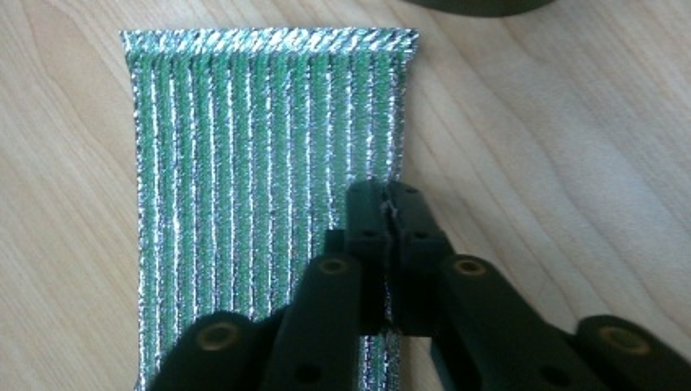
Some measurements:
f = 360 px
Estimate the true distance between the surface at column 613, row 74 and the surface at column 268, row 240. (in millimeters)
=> Approximately 118 mm.
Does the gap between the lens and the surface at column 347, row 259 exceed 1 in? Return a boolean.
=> True
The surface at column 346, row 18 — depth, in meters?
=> About 0.099 m from the camera.
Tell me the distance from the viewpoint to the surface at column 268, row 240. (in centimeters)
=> The depth is 11.3 cm.
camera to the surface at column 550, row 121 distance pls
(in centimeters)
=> About 11.1 cm.
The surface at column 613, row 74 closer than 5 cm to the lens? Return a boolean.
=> False
